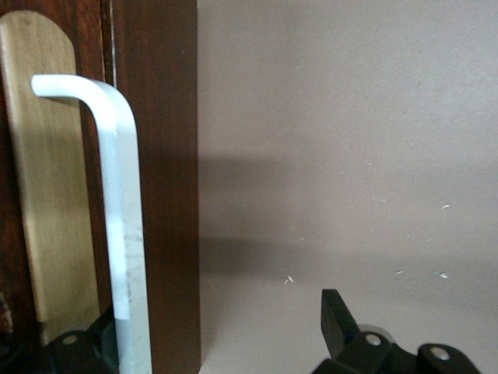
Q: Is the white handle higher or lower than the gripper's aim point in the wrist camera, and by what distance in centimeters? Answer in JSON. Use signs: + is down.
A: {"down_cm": -9.6}
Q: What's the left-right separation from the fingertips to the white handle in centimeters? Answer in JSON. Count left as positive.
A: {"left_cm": 3.8}
